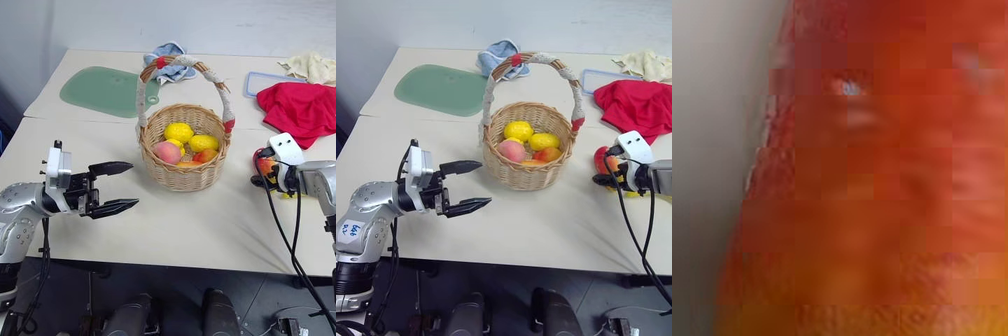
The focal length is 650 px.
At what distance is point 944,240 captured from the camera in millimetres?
62

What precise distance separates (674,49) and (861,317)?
6.3cm

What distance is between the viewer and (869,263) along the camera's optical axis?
0.062 m

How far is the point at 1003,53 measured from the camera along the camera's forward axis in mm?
64

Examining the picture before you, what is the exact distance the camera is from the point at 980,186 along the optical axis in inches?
2.46

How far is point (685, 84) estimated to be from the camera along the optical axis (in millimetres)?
105

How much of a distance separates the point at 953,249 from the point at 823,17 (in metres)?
0.028

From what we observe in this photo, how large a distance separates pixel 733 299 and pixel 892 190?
2.3 cm

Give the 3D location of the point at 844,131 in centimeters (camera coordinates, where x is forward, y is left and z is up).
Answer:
(6.4, 0.0, 0.4)

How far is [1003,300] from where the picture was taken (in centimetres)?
6.3

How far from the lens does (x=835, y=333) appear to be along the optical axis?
0.062m

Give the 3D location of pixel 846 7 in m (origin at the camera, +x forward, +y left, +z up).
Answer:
(0.068, -0.001, 0.017)

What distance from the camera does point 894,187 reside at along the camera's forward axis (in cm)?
6.3

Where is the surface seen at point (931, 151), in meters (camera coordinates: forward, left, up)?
(0.062, -0.009, 0.002)

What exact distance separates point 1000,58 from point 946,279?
22mm

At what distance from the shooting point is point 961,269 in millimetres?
62
